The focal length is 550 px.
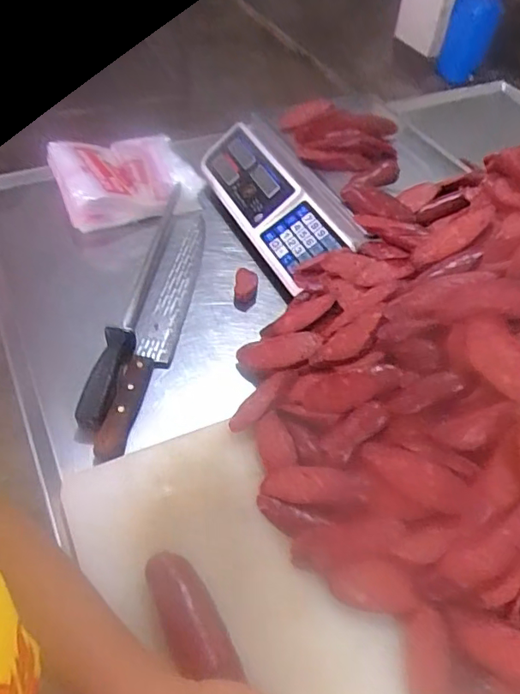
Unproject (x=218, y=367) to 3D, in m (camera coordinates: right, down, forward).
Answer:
(-0.048, 0.024, 0.639)

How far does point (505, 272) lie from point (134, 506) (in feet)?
1.361

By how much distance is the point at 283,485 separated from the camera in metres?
0.512

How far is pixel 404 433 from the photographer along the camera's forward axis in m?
0.504

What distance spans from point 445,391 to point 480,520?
11.6 centimetres

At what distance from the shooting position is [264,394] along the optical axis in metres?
0.587

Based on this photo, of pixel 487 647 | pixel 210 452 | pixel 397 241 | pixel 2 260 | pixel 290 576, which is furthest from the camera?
pixel 2 260

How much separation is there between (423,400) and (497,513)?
0.117m

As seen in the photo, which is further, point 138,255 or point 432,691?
point 138,255

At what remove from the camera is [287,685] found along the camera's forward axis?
1.397 ft

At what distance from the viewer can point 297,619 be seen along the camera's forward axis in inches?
17.77

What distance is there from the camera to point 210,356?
0.653 m

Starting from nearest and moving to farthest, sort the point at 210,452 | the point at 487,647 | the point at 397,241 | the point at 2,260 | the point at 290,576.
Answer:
the point at 487,647, the point at 290,576, the point at 210,452, the point at 397,241, the point at 2,260

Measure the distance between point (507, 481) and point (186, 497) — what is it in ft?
0.908

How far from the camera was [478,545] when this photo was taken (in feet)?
1.441

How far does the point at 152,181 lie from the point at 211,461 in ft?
1.551

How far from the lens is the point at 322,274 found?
656 mm

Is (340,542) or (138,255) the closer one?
(340,542)

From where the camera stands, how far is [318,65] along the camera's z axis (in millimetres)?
2158

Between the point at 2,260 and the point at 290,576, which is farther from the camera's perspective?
the point at 2,260

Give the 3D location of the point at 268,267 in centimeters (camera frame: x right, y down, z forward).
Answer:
(1.1, -10.5, 73.5)

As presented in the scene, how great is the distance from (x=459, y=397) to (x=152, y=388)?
31.9 cm

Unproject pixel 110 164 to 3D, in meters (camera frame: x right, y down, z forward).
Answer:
(-0.220, -0.269, 0.814)
